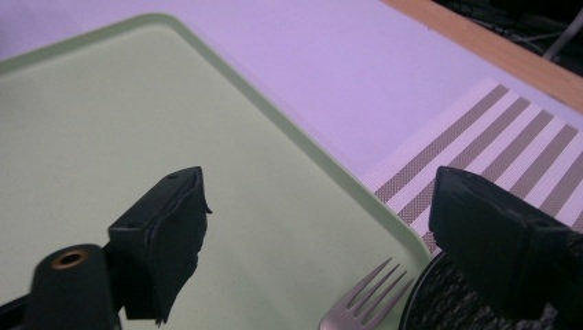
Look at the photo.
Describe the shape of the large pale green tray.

Rectangular with rounded corners

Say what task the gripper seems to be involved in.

Handling tableware on a table

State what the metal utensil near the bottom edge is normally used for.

Eating food

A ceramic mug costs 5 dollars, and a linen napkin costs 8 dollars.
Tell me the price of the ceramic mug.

The ceramic mug costs 5 dollars.

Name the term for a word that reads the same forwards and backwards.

A palindrome

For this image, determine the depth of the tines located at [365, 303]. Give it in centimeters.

18.0 centimeters

